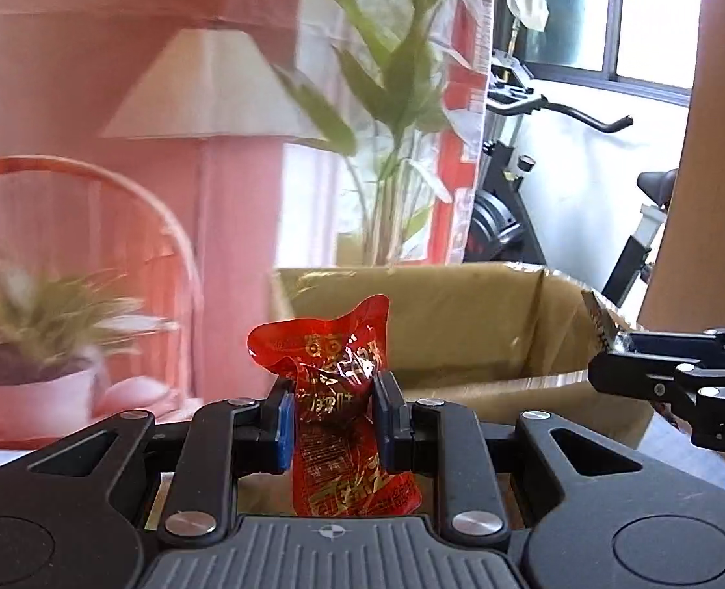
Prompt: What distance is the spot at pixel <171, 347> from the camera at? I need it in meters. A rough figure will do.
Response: 0.57m.

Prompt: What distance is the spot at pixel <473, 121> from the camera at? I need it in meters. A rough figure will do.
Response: 0.75m.

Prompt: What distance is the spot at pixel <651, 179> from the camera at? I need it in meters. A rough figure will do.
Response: 0.91m.

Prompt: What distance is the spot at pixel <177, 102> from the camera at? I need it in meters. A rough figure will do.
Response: 0.45m.

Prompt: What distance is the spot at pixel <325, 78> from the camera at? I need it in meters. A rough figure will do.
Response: 0.55m.

